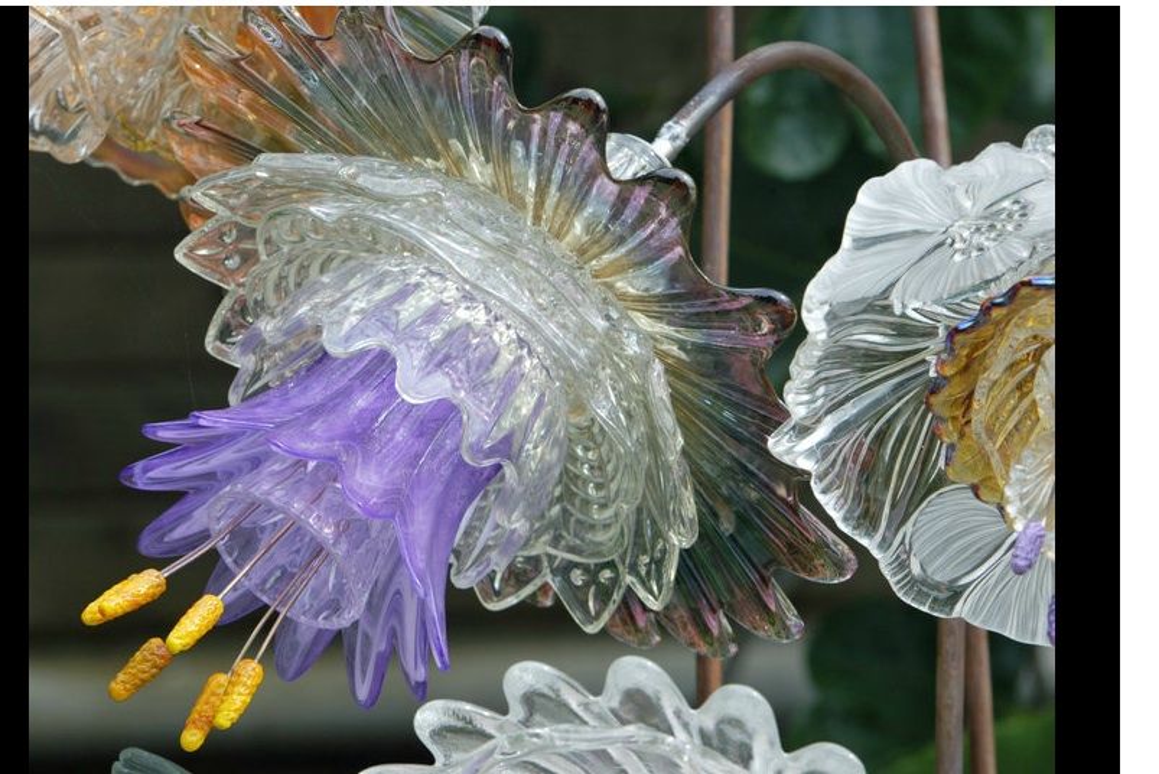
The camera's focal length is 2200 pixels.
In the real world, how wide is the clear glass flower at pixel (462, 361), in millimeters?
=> Just about 362 millimeters.
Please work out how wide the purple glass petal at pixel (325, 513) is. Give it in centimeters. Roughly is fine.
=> Around 15 centimeters across.
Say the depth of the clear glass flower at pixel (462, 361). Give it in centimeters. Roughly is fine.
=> Roughly 95 centimeters.
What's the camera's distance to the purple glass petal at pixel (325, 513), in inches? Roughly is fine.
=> Roughly 38 inches.
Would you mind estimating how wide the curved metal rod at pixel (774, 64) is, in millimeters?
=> Around 13 millimeters across.
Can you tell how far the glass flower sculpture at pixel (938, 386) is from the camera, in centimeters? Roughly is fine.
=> It's about 94 centimeters away.
